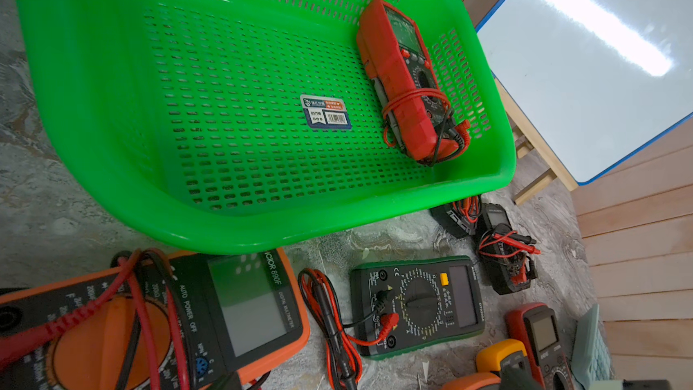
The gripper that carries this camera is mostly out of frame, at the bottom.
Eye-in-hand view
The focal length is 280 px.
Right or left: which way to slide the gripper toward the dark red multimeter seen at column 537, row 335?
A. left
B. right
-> B
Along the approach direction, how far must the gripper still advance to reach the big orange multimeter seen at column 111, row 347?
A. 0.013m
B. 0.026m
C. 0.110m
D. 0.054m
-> B
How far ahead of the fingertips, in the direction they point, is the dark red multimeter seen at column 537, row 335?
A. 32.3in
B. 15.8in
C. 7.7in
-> C
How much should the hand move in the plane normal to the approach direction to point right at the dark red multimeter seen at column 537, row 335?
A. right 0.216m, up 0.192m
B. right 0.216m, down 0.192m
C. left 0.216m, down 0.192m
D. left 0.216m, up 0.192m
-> B
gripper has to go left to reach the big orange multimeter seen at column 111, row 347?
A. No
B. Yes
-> B
